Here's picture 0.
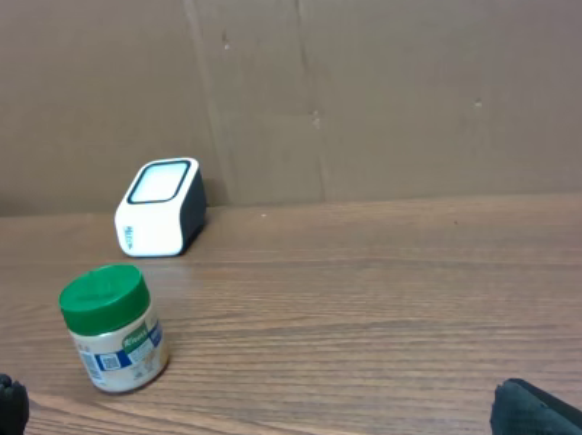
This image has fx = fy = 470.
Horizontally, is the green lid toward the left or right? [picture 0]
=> Left.
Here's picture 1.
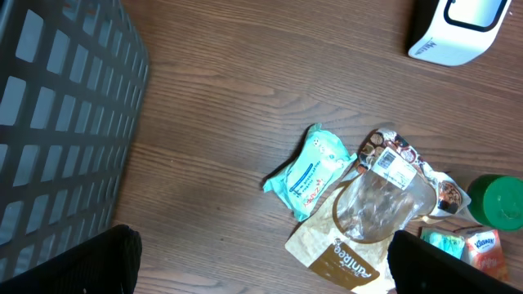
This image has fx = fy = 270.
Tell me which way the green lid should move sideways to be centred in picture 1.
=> Left.
